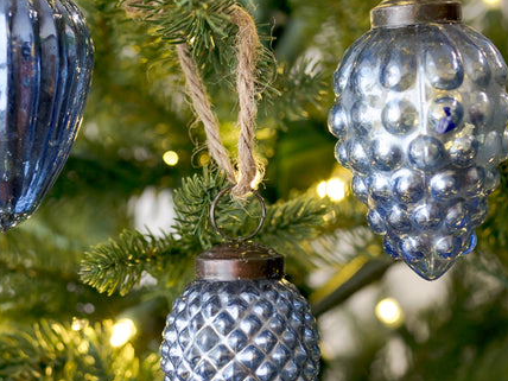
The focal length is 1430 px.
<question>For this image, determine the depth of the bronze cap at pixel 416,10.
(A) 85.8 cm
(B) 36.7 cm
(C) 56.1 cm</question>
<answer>(B)</answer>
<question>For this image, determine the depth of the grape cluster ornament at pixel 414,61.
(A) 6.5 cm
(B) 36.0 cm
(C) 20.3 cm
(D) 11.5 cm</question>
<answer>(B)</answer>
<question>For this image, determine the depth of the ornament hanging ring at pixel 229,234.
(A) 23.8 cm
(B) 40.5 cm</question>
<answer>(B)</answer>
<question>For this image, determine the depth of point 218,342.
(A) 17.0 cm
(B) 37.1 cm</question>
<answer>(B)</answer>
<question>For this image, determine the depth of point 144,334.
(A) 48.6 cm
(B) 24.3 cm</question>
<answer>(A)</answer>
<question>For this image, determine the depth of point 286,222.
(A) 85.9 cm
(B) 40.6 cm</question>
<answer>(B)</answer>
